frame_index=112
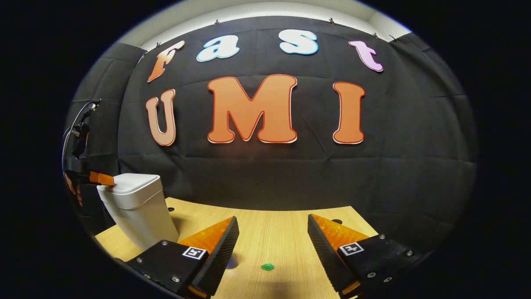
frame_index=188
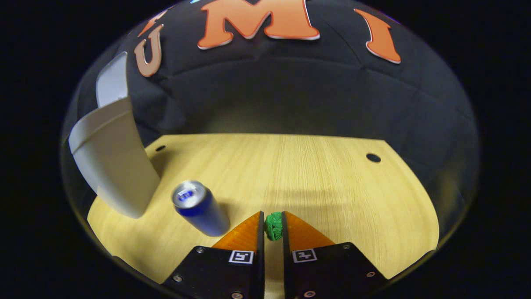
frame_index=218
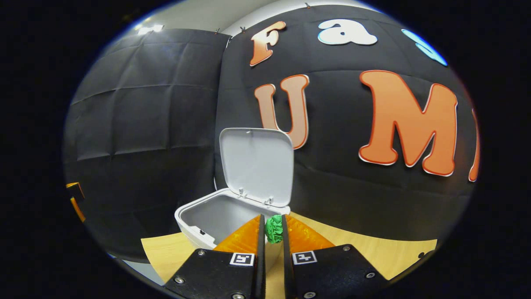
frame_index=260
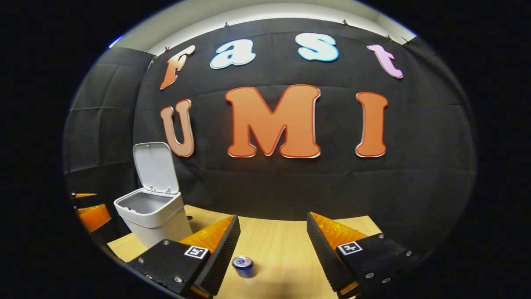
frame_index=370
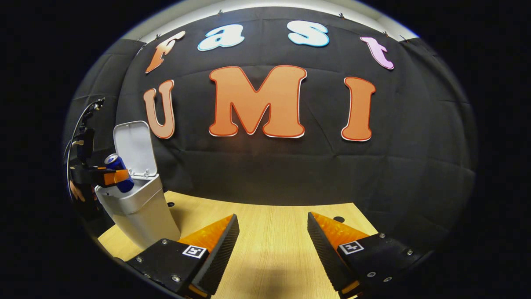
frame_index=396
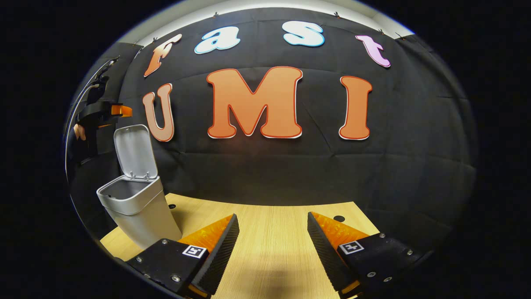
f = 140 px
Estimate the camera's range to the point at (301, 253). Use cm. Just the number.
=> 32
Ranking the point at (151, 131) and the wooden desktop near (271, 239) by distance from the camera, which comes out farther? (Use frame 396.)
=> point at (151, 131)
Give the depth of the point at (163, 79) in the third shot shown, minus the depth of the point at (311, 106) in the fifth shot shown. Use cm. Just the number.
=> 16
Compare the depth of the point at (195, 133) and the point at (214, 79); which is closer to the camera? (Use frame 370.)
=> point at (214, 79)
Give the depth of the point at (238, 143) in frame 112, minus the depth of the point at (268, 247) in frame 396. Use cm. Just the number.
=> 20
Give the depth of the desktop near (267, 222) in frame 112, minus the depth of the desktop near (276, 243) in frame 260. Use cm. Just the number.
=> 9
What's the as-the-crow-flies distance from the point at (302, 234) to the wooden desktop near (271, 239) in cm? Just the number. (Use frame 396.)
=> 12
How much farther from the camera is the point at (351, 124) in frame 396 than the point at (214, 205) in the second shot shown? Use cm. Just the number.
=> 30
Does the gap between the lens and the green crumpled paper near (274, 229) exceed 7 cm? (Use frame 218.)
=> Yep.
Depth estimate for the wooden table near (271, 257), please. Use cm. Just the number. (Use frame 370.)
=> 31
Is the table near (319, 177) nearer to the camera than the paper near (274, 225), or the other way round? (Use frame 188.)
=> paper
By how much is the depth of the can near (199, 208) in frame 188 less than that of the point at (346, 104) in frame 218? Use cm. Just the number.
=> 22
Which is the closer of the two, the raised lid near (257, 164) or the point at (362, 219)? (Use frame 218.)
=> raised lid near (257, 164)
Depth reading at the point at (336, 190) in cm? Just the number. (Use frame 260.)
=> 51
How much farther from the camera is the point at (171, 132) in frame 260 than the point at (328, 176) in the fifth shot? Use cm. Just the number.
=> 9
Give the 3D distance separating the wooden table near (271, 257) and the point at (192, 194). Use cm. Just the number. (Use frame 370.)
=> 55
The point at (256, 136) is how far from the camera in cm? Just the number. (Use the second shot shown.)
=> 51
